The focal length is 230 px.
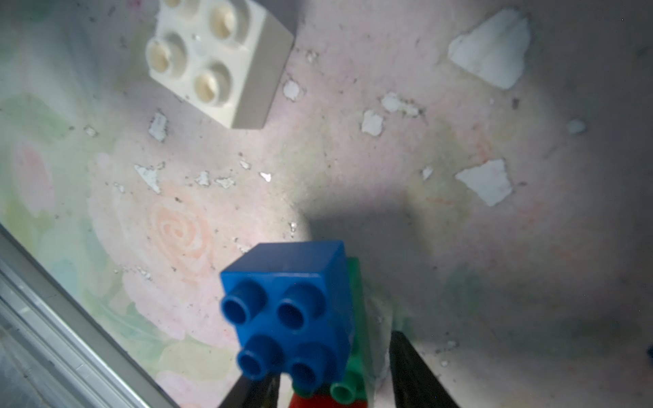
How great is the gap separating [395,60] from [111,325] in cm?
21.8

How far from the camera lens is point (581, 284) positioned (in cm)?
7.7

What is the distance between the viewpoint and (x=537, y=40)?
6.4 cm

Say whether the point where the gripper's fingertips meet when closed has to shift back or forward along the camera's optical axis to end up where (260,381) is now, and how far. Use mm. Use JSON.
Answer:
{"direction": "back", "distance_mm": 24}

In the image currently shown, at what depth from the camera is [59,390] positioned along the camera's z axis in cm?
19.7

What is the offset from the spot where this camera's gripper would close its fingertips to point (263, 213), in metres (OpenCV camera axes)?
(-0.029, -0.049, 0.006)

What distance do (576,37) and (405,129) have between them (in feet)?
0.154

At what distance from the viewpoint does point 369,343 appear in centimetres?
10.3

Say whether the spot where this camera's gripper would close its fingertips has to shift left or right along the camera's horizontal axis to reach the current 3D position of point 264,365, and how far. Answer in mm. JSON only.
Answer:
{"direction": "left", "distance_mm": 18}

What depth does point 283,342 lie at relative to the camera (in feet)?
0.217

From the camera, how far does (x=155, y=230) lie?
0.392 ft

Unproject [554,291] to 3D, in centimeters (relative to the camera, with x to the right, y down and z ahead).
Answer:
(7.9, 2.6, 8.0)

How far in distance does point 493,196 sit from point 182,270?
144mm

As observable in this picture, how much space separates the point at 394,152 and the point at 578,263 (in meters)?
0.069

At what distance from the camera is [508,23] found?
6.4 centimetres

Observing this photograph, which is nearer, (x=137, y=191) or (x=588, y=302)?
(x=588, y=302)

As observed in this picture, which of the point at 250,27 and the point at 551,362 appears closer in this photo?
the point at 250,27

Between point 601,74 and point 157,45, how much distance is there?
0.414 ft

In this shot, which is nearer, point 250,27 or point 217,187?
point 250,27

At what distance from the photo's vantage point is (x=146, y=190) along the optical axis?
4.48 inches

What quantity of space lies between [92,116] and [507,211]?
0.181 meters

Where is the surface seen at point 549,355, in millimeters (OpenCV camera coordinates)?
(83, 51, 86)

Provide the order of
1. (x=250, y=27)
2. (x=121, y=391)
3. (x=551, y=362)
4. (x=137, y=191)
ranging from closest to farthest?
(x=250, y=27) → (x=551, y=362) → (x=137, y=191) → (x=121, y=391)

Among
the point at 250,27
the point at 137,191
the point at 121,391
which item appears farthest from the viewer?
the point at 121,391

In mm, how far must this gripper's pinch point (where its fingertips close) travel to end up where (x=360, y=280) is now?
26

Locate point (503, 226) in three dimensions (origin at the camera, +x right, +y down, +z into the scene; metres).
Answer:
(0.060, 0.006, 0.078)

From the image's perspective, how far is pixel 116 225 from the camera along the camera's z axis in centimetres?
12.6
